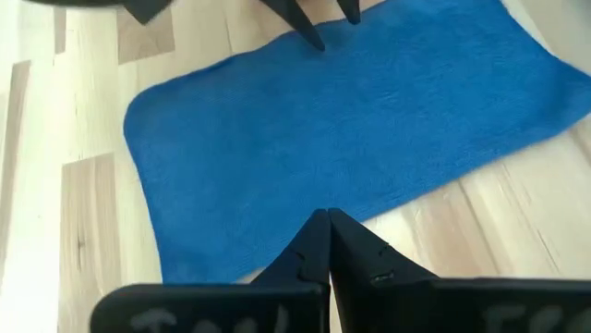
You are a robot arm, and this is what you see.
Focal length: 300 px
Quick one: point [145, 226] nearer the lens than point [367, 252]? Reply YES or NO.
NO
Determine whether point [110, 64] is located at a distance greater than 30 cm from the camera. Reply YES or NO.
NO
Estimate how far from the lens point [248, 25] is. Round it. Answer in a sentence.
It's roughly 23 cm from the lens.
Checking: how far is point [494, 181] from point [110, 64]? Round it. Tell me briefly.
roughly 29 cm
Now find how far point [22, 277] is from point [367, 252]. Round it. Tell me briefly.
Around 23 cm, point to point.
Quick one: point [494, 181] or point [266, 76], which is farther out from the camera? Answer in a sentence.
Point [266, 76], it's more distant.
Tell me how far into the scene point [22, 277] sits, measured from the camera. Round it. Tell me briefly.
Around 19 cm.
